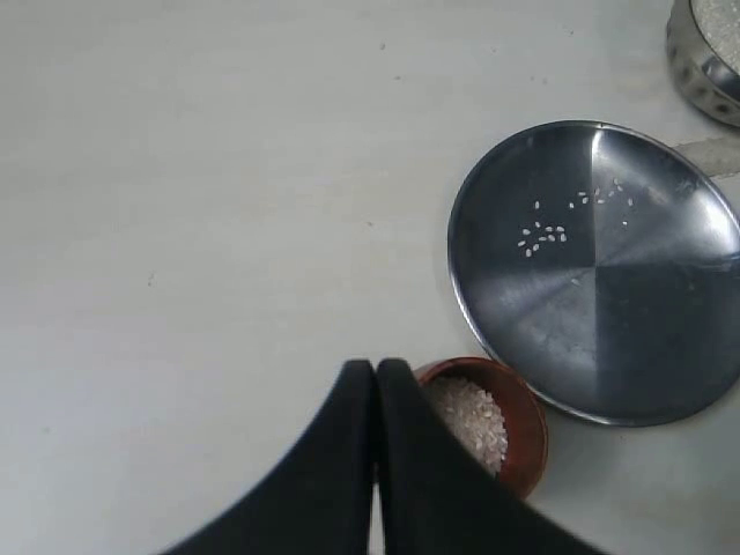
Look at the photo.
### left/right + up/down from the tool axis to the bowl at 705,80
9 in to the right and 2 in up.

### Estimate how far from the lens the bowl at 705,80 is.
Approx. 15 in.

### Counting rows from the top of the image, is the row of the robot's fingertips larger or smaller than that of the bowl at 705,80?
Larger.

